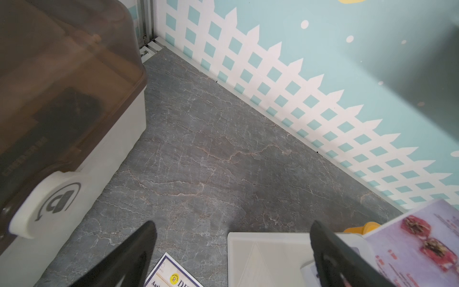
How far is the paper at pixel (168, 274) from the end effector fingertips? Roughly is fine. 23 cm
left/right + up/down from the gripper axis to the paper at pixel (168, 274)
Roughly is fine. left: 10 cm / down: 20 cm
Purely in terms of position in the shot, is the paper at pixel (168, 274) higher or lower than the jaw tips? lower
